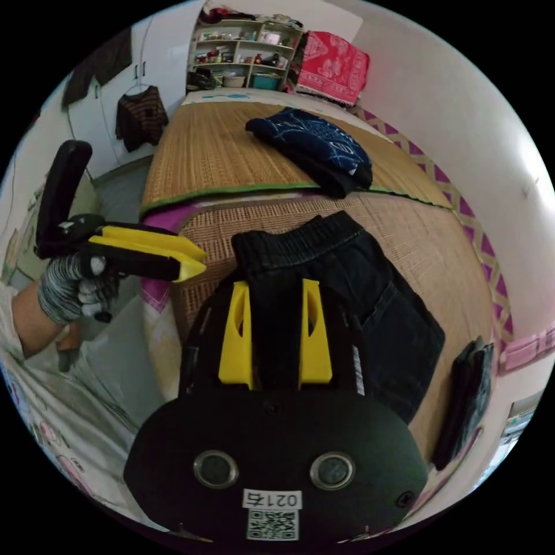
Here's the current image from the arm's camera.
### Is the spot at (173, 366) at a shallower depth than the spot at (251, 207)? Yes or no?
Yes

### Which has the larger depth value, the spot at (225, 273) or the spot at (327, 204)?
The spot at (327, 204)

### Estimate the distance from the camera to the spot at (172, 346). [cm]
~16.6 centimetres

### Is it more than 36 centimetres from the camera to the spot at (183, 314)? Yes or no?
No

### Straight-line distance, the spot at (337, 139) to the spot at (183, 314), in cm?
~52.8 centimetres

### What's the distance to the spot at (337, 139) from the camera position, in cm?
~32.7 centimetres

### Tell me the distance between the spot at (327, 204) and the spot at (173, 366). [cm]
~37.4 centimetres

